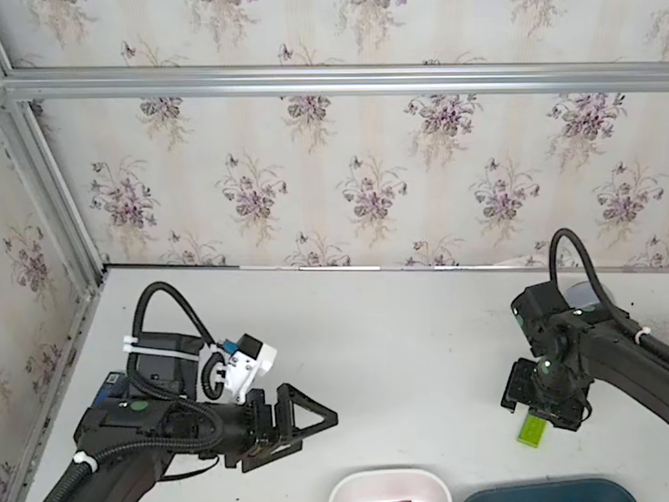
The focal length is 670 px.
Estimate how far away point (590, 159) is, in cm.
114.1
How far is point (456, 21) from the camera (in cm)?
97.4
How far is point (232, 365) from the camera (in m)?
0.78
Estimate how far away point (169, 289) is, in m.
0.76
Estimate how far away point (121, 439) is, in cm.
57.2
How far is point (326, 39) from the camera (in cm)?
99.5
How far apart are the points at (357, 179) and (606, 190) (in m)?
0.44
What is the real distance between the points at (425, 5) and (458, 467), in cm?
67.3
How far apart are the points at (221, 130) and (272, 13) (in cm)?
21.6
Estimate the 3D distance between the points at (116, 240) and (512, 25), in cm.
78.6
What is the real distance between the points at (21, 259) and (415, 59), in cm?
69.6
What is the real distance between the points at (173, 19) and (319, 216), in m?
0.39
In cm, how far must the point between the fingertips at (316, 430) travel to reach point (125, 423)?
25.6
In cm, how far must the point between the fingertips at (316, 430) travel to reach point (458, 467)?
27.3
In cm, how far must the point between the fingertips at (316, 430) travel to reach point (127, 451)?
27.5
